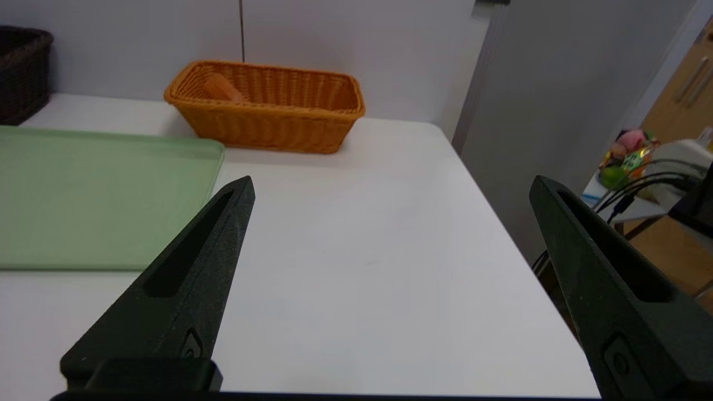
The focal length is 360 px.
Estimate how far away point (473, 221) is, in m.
0.500
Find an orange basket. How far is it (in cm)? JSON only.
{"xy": [268, 130], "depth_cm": 54.3}
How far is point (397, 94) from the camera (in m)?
0.728
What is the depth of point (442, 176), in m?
0.587
